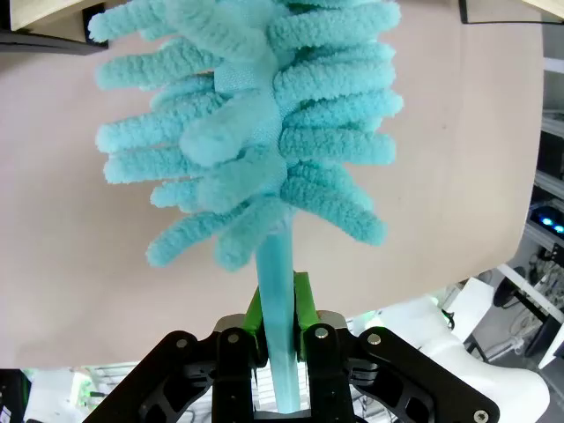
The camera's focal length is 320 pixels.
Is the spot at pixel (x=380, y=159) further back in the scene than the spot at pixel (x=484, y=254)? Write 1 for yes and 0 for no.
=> 0
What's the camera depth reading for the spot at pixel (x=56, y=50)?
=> approximately 16.4 centimeters
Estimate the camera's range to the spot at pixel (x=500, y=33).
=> approximately 30.5 centimeters
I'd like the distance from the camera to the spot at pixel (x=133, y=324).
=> approximately 37.6 centimeters
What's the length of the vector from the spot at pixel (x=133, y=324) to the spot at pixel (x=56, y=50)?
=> approximately 33.8 centimeters
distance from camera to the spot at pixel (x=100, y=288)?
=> approximately 34.3 centimeters
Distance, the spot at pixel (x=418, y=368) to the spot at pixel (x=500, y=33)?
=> approximately 44.2 centimeters
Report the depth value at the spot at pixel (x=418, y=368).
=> approximately 8.8 centimeters
